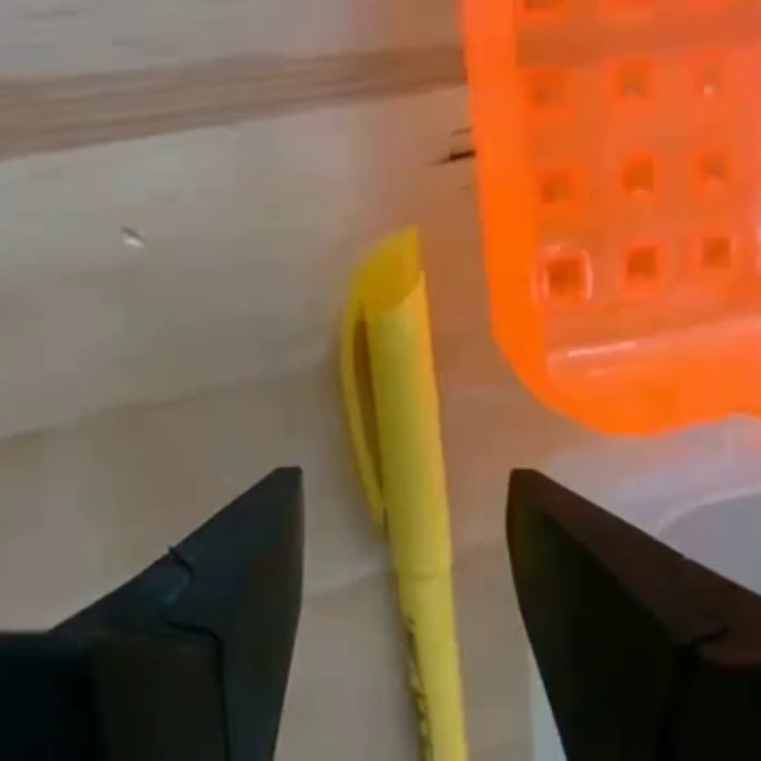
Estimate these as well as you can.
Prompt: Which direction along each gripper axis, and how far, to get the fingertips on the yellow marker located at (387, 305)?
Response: 0.4 cm left, 2.8 cm up, 2.2 cm forward

